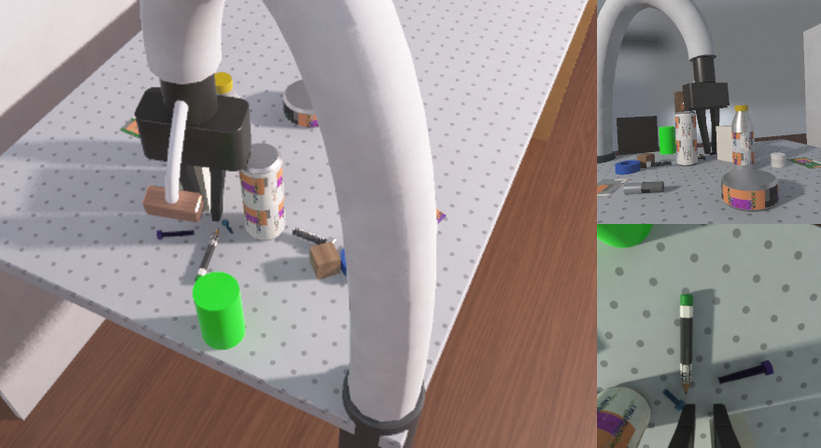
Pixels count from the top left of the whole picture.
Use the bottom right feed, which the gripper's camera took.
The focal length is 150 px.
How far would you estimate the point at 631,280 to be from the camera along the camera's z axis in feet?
0.406

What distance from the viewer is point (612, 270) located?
0.398ft

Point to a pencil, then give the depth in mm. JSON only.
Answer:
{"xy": [686, 339], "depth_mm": 127}

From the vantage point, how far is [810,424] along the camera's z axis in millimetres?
166

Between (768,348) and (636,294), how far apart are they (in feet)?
0.411

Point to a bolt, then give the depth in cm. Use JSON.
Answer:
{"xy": [674, 400], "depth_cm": 14.2}

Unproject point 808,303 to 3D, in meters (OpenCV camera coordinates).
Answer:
(0.088, -0.029, 0.137)

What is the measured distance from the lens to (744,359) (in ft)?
0.475

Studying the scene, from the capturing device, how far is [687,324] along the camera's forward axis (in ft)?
0.409

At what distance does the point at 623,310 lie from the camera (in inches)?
5.05

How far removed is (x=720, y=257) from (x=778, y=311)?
0.222 ft

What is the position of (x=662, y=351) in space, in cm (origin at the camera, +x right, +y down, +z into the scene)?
(-4.2, 1.4, 13.8)

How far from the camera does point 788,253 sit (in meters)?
0.127

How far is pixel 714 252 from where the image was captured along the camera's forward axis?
0.404ft

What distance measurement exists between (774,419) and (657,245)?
0.640 feet

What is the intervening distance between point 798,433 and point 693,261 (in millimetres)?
203
